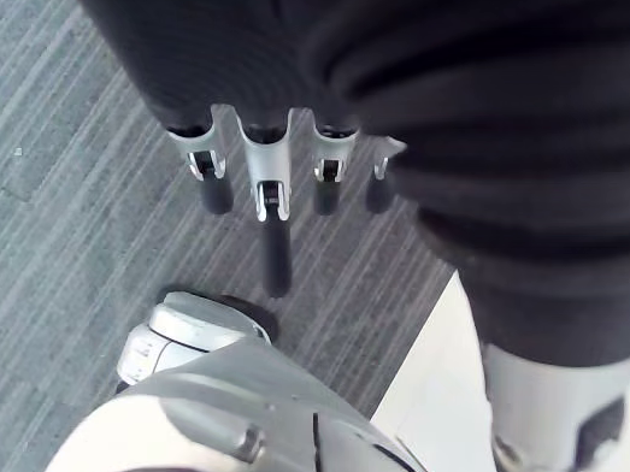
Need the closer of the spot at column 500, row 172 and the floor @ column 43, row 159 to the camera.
The spot at column 500, row 172
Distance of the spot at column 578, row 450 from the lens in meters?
0.087 metres
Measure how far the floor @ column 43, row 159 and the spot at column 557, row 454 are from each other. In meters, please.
0.680 metres
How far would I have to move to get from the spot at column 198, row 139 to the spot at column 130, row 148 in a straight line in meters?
0.501 metres
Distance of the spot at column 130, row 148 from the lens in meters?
0.574 metres
